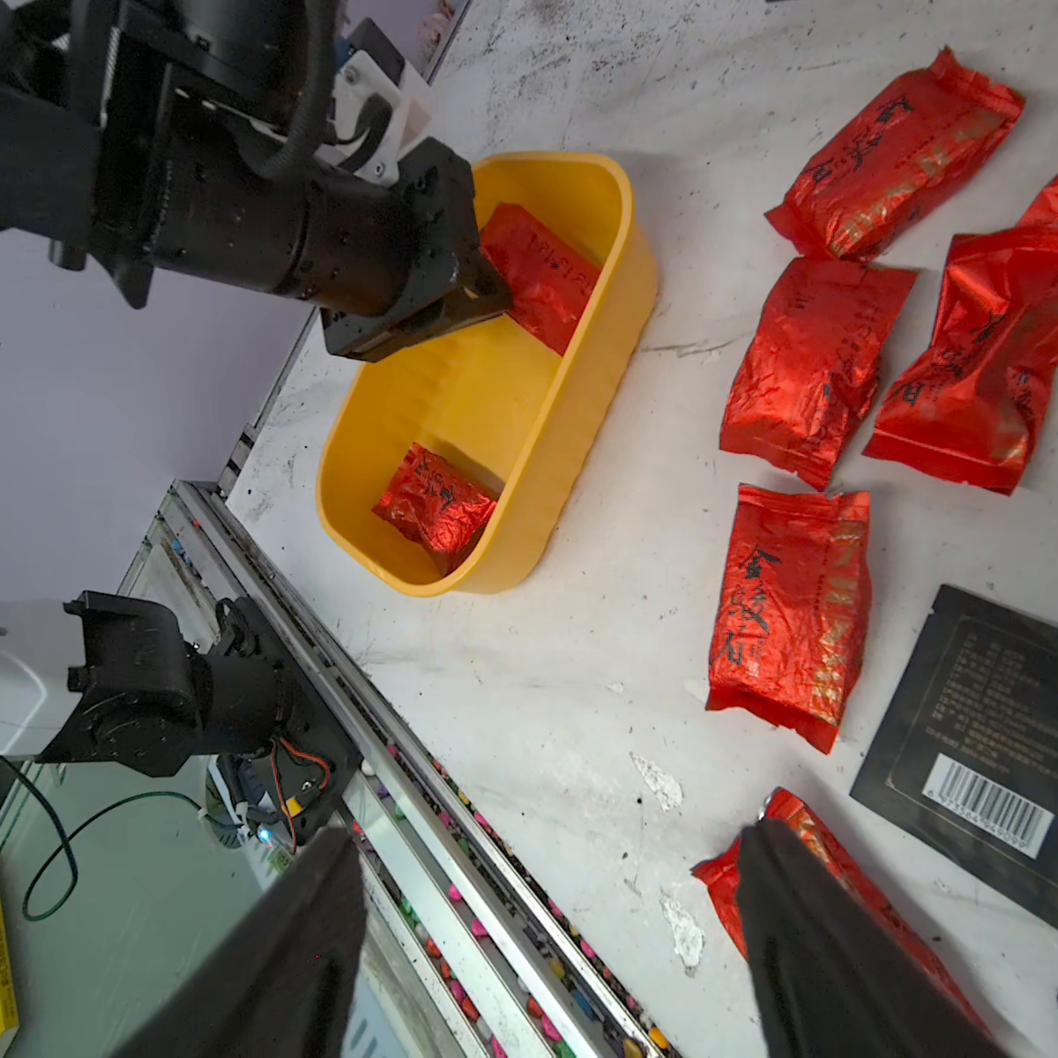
the red sachet seen at (911,148) real width	5.7 centimeters.
distant one of the red sachet seen at (911,148), the shallow yellow plastic storage box seen at (505,406)	The shallow yellow plastic storage box.
